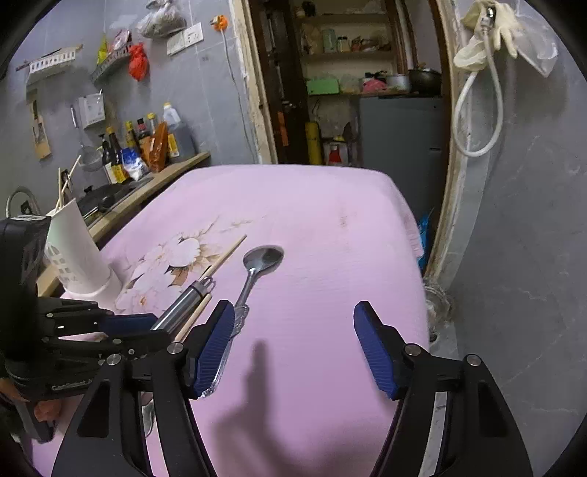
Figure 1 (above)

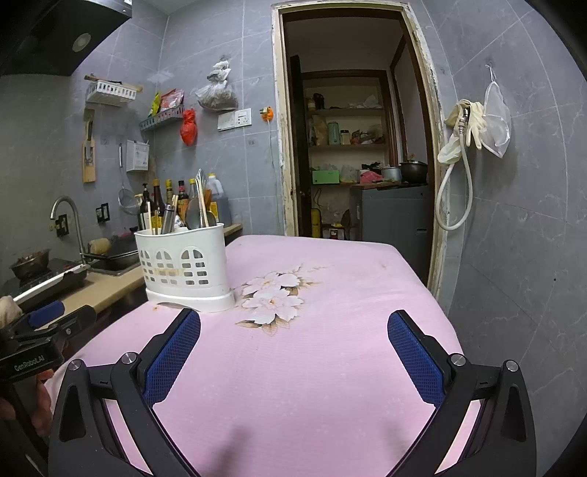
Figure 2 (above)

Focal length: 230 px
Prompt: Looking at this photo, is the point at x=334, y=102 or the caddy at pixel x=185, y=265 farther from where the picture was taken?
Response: The point at x=334, y=102, I'd say.

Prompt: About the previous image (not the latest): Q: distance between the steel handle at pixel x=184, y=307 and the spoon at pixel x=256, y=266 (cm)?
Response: Approximately 8.2cm.

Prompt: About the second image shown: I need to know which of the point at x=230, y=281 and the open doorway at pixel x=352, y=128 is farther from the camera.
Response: I'd go with the open doorway at pixel x=352, y=128.

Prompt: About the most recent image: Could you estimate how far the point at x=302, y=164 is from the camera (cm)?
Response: Somewhere near 173.7cm.

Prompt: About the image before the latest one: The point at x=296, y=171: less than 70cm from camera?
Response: Yep

